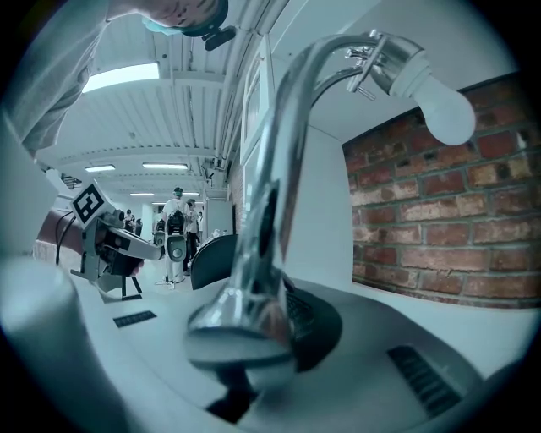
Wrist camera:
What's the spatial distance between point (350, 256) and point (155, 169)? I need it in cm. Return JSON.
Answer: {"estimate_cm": 499.1}
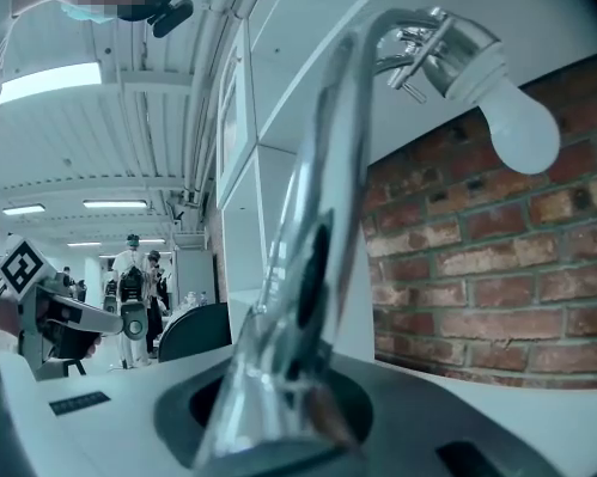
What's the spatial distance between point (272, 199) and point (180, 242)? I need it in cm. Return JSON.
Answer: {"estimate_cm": 322.5}
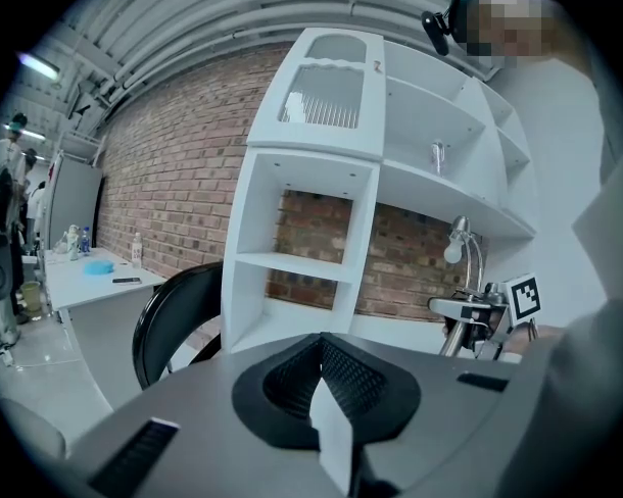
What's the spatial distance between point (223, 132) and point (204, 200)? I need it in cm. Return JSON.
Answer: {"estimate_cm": 37.6}
